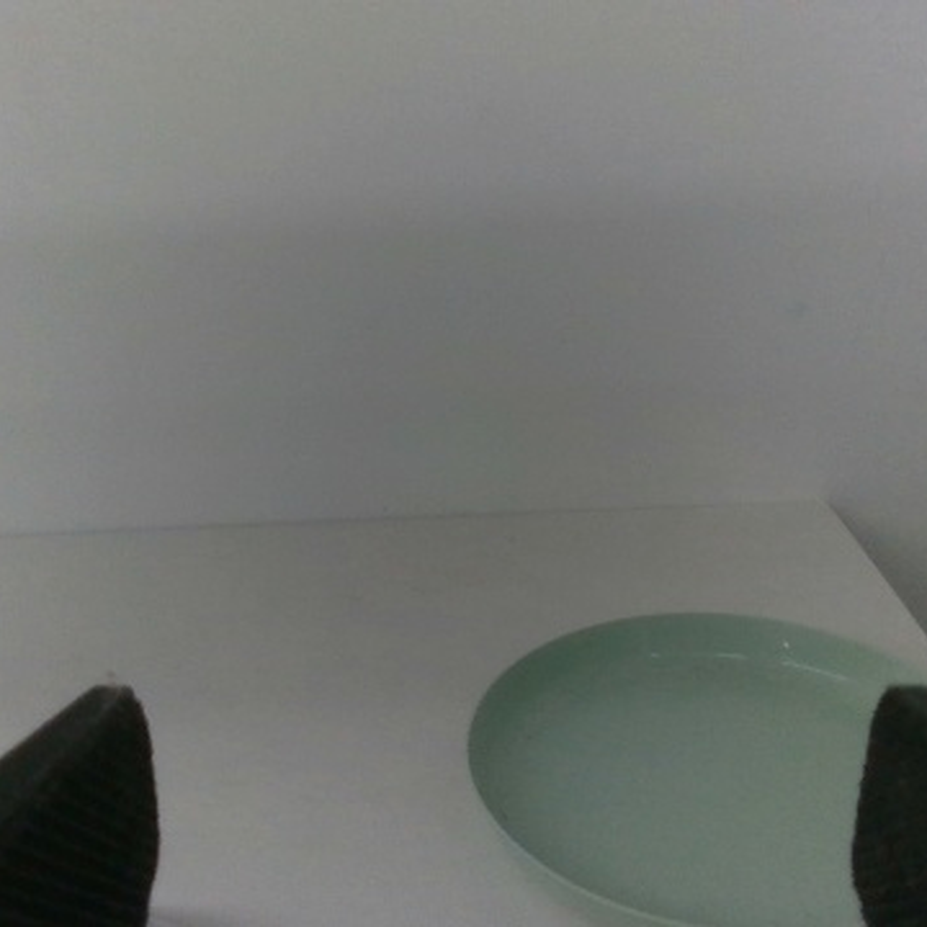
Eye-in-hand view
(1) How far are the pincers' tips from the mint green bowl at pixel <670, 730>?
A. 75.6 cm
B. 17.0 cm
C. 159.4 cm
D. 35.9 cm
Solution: D
